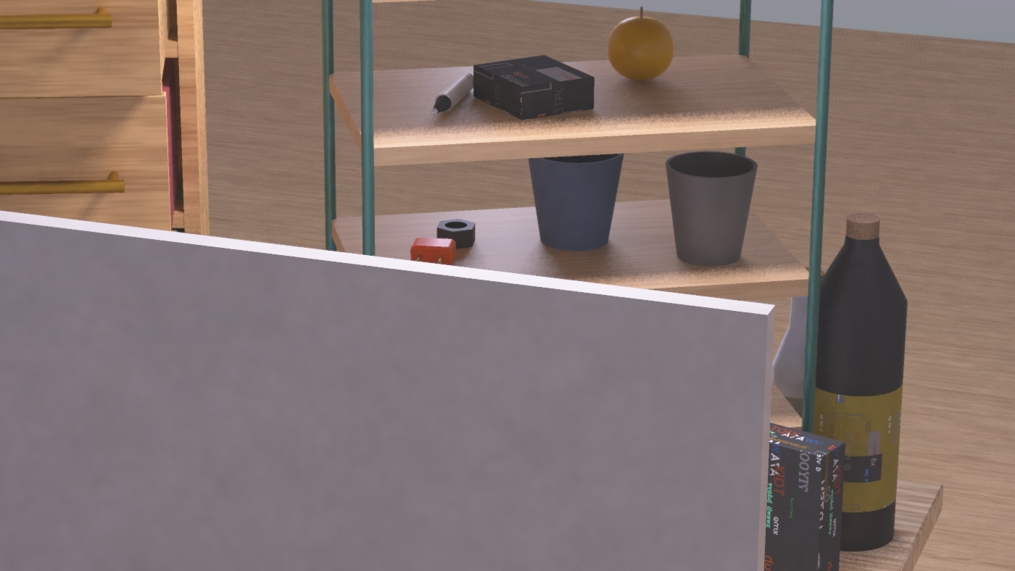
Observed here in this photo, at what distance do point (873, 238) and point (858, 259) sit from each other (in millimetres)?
23

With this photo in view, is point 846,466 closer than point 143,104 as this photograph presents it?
No

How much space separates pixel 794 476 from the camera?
91.57 inches

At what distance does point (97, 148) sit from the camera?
227.4 centimetres

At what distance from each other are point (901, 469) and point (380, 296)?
2534 mm

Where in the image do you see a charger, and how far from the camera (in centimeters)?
[433,251], 238.2 centimeters

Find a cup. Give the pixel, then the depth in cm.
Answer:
[710,205], 236.5 cm

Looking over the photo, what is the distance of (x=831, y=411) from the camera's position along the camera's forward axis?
2.488 m

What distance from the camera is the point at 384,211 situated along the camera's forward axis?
5510 millimetres

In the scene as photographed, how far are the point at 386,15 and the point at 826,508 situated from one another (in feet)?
15.868

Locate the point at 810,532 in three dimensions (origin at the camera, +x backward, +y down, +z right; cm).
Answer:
(-233.3, 21.1, 25.9)

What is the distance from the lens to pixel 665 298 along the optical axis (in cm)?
181.9

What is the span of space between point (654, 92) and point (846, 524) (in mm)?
445

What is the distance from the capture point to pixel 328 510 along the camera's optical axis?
1952 millimetres

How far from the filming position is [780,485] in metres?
2.337

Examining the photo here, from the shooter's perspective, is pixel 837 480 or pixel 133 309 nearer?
pixel 133 309

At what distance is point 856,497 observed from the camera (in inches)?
98.73

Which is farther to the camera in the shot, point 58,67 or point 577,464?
point 58,67

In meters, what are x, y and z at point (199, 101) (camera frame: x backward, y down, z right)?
(-2.465, -0.167, -0.278)
